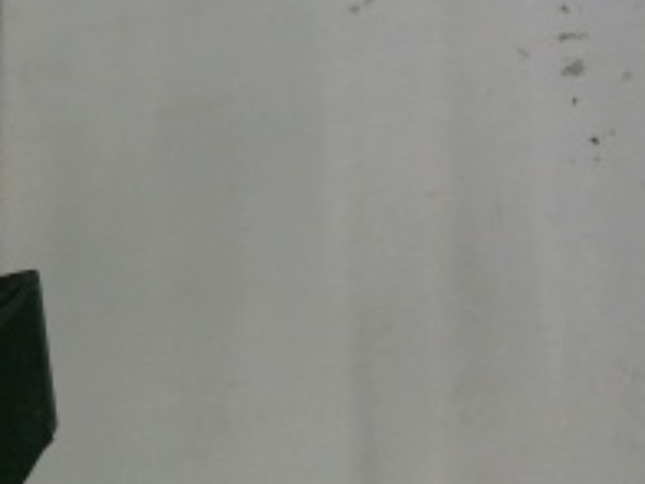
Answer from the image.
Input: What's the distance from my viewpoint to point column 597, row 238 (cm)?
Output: approx. 20.6 cm
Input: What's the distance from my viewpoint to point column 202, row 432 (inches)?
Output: approx. 8.3 in
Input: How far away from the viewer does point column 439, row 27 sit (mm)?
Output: approx. 222 mm
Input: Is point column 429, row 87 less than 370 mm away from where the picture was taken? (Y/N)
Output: Y
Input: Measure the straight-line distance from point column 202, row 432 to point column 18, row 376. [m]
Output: approx. 0.132 m
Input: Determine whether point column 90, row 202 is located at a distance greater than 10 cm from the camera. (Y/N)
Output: Y
